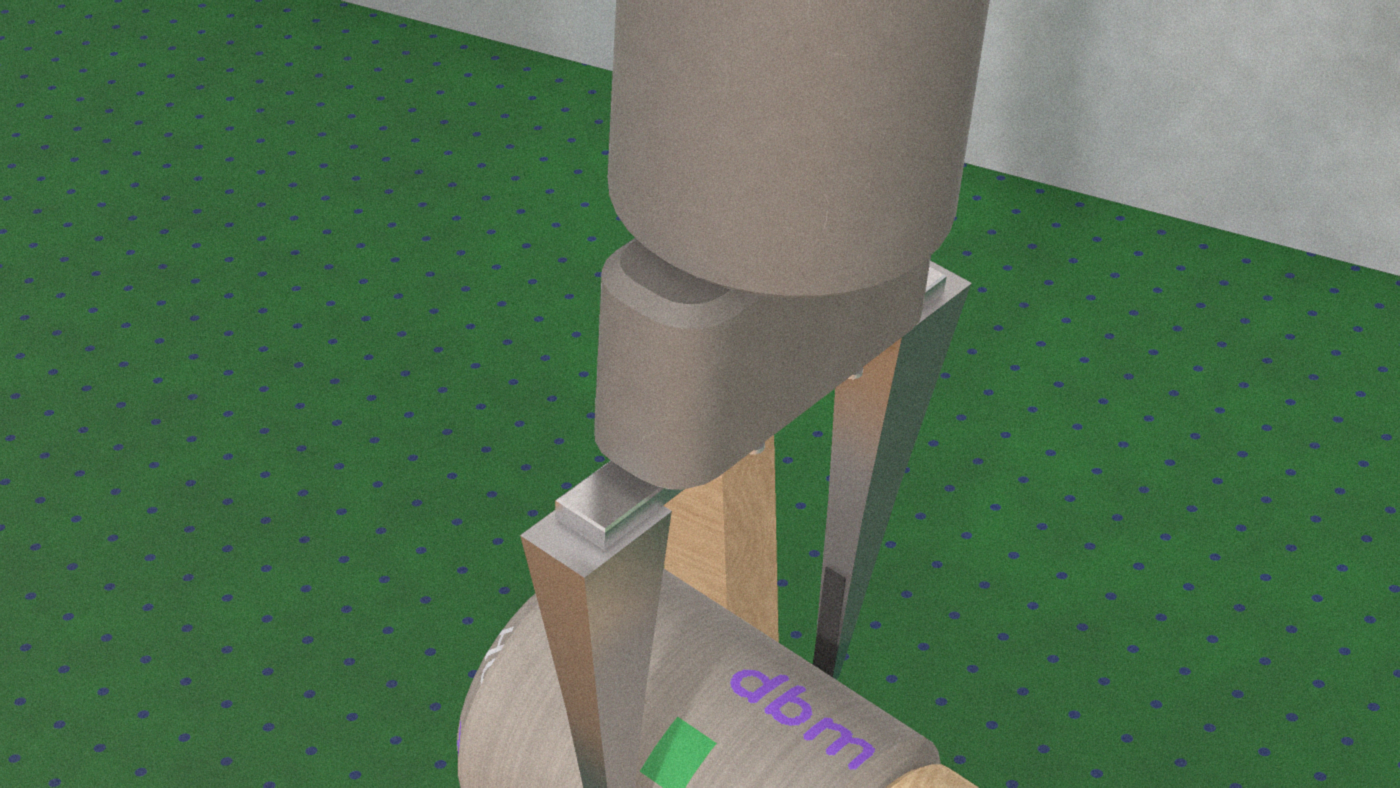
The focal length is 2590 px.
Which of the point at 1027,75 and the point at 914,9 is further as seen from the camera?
the point at 1027,75

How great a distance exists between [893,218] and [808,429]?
1995mm

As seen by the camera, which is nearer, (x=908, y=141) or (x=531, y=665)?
(x=908, y=141)

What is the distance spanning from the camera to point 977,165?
286.7cm

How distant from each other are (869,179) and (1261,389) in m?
2.093

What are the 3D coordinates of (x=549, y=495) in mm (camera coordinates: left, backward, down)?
(140, -2418, 95)

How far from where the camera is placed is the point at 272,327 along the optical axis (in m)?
2.658

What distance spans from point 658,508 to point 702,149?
8.7 centimetres

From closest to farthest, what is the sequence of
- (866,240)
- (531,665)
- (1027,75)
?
(866,240) → (531,665) → (1027,75)

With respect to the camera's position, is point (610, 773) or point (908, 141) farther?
point (610, 773)

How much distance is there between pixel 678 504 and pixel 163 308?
1.253 metres

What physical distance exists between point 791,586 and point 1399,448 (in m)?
0.602

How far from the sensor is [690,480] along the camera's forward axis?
52.7 centimetres

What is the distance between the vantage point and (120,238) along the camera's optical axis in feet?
9.205

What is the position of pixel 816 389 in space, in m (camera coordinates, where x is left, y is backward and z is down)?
(-0.025, -0.548, -0.001)

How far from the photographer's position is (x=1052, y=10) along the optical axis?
2.709 metres

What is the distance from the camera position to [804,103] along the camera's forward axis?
471 mm

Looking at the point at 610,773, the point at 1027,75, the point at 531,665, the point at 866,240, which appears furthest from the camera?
the point at 1027,75

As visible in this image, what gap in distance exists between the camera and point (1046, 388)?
8.292 ft

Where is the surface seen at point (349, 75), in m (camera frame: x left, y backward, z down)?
(0.416, -3.081, -0.378)

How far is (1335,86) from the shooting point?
2586mm

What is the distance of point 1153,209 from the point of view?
2777 mm

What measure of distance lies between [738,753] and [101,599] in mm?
1796
